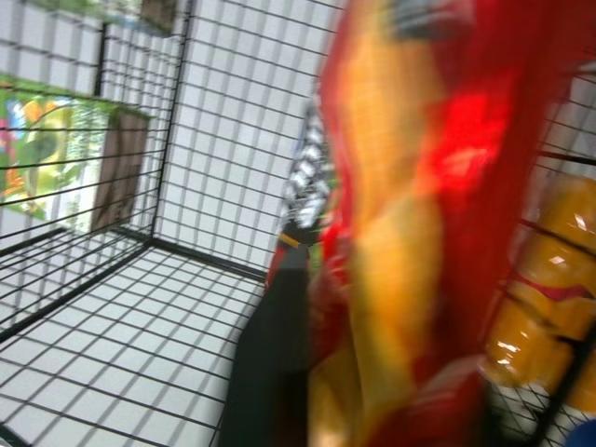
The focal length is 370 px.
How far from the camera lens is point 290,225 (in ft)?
0.42

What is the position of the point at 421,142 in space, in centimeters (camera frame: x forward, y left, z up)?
(7.0, -2.3, 1.6)

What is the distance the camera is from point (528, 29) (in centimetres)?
6.5

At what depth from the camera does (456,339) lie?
70mm

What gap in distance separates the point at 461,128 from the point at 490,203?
15 millimetres

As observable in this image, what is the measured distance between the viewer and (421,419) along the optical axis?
6.6cm

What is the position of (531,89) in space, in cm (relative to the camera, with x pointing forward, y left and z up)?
(6.7, -4.3, 2.5)

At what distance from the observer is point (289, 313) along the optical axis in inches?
2.87

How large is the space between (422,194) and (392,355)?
0.101ft

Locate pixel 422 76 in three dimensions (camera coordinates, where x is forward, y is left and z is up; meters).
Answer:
(0.069, -0.023, 0.028)

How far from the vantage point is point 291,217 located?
0.13 m

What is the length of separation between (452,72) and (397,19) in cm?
1.5

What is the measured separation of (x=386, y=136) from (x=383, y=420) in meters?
0.05

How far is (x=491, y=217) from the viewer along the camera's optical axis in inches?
2.81

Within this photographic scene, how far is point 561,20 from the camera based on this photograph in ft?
0.21

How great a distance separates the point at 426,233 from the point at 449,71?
3.0 cm

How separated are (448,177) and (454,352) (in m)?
0.03

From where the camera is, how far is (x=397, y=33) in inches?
2.79
